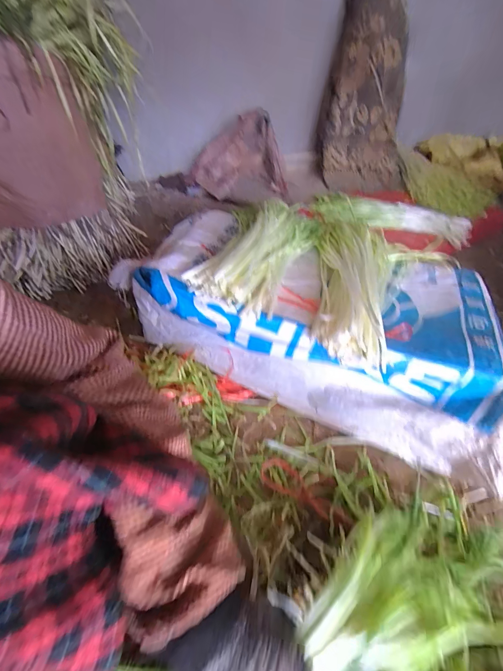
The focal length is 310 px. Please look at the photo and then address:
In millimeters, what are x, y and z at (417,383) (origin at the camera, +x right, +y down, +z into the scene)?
(292, 84, 553)

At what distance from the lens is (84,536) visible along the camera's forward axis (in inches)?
7.52

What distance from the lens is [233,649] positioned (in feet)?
0.66

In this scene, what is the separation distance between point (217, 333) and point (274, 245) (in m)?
0.21

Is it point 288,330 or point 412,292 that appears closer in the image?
point 288,330

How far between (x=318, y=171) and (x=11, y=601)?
2002 mm

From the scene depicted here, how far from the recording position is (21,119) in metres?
0.61

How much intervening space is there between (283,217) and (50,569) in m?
0.66

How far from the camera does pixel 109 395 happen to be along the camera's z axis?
9.66 inches

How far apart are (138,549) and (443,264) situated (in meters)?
0.81

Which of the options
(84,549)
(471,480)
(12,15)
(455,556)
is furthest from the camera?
(12,15)

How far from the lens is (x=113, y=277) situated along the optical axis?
0.74 meters

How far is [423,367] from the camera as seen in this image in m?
0.53

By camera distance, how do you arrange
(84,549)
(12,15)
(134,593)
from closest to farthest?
(84,549) < (134,593) < (12,15)

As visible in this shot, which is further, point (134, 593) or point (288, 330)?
point (288, 330)

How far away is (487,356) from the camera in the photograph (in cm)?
53.4

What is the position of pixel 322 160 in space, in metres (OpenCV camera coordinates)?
(0.385, -0.949, 1.700)

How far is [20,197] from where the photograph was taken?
67.0cm

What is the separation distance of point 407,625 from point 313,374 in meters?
0.41

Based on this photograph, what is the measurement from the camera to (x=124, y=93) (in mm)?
845

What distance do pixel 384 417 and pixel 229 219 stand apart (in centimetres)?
58.7

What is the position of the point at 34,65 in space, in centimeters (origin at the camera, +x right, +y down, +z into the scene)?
(-41.9, -52.2, 60.5)

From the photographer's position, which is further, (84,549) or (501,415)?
(501,415)
